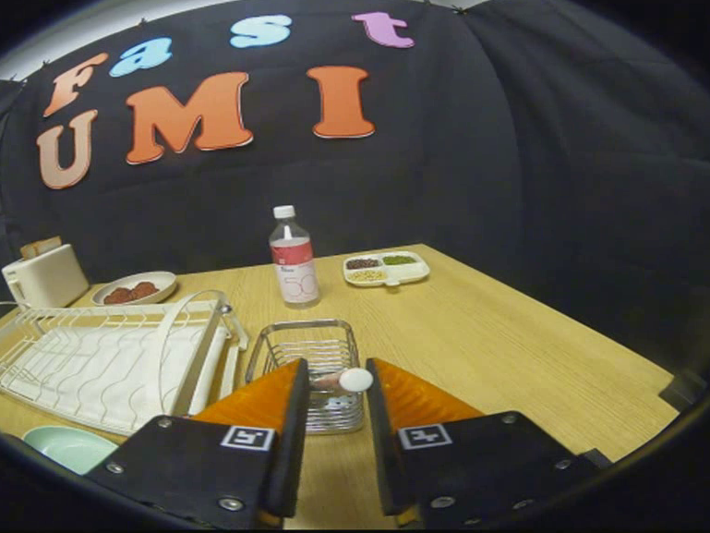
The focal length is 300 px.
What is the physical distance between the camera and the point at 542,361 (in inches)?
11.32

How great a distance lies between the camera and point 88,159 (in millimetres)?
525

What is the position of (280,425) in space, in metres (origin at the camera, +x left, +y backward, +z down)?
(0.024, -0.086, 0.062)

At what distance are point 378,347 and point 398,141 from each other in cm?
59.7

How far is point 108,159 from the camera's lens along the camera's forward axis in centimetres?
54.0

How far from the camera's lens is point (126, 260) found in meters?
0.648

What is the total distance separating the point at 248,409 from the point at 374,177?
0.714 m

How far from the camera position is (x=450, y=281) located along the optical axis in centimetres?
50.2

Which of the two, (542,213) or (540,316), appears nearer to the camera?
(540,316)

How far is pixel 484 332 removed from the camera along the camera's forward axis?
36.0 cm

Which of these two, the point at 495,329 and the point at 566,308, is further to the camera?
the point at 566,308

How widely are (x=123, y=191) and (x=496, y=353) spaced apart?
2.849 ft

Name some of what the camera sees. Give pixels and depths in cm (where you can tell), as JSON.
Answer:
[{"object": "table", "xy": [513, 349], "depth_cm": 31.8}, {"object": "basket", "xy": [310, 359]}, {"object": "spoon", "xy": [345, 380]}]

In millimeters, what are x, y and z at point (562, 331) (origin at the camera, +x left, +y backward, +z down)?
(-281, -329, 100)

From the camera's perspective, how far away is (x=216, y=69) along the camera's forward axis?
533 millimetres

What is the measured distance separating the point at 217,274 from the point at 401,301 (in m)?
0.421

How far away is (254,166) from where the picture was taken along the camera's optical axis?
2.135ft

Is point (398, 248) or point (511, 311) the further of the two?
point (398, 248)
